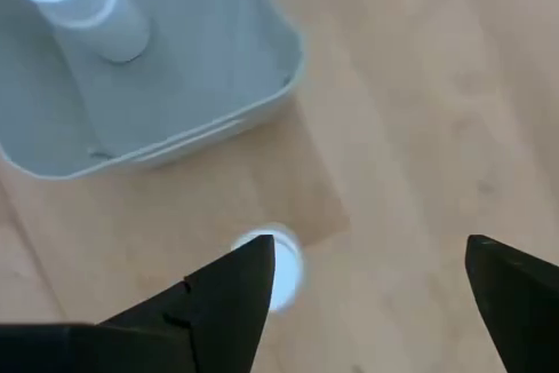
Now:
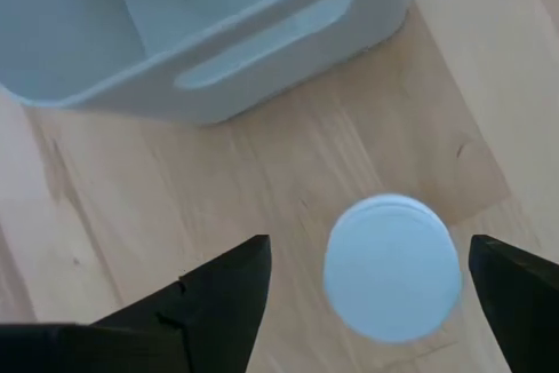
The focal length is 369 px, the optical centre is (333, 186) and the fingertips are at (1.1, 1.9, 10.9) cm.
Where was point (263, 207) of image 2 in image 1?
[180, 233]
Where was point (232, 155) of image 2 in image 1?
[156, 195]
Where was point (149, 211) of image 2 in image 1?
[85, 236]
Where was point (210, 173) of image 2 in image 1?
[139, 208]
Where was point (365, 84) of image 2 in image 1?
[255, 148]
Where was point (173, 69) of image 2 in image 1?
[135, 158]
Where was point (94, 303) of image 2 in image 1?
[33, 308]
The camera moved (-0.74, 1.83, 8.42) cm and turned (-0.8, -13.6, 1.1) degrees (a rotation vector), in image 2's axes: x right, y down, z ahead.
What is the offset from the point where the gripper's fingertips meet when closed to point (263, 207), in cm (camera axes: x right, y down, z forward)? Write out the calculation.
Same point in image 1: (180, 233)
Lens distortion: small
Without the rotation = (180, 233) rotated by (0.8, 13.6, -1.1) degrees = (276, 227)
Shift in y = 227 − 207 = 20 px
Pixels from centre = 227 − 186 = 41 px
Depth = (focal length × move down − pixels from centre × move ahead) ÷ shift = (369 × 1.83 − 41 × 8.42) ÷ 20 = (675.27 − 345.22) ÷ 20 = 330.05 ÷ 20 = 16.5 cm
Right of the camera = (x − centre x) × depth ÷ focal length = (263 − 333) × 16.5 ÷ 369 = -3.1 cm
Down from the camera = (y − centre y) × depth ÷ focal length = (207 − 186) × 16.5 ÷ 369 = 0.9 cm
From the fingertips = (right, down, depth) − fingertips = (-3.1, 0.9, 16.5) − (1.1, 1.9, 10.9) = (-4.2, -1.0, 5.6) cm
Would the fingertips close on that exact spot? no
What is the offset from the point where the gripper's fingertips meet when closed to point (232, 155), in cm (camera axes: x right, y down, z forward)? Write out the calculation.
Same point in image 1: (156, 195)
Lens distortion: small
Without the rotation = (156, 195) rotated by (0.8, 13.6, -1.1) degrees = (255, 192)
Shift in y = 192 − 155 = 37 px
Pixels from centre = 192 − 186 = 6 px
Depth = (focal length × move down − pixels from centre × move ahead) ÷ shift = (369 × 1.83 − 6 × 8.42) ÷ 37 = (675.27 − 50.52) ÷ 37 = 624.75 ÷ 37 = 16.9 cm
Right of the camera = (x − centre x) × depth ÷ focal length = (232 − 333) × 16.9 ÷ 369 = -4.6 cm
Down from the camera = (y − centre y) × depth ÷ focal length = (155 − 186) × 16.9 ÷ 369 = -1.4 cm
From the fingertips = (right, down, depth) − fingertips = (-4.6, -1.4, 16.9) − (1.1, 1.9, 10.9) = (-5.7, -3.3, 6.0) cm
Would the fingertips close on that exact spot? no
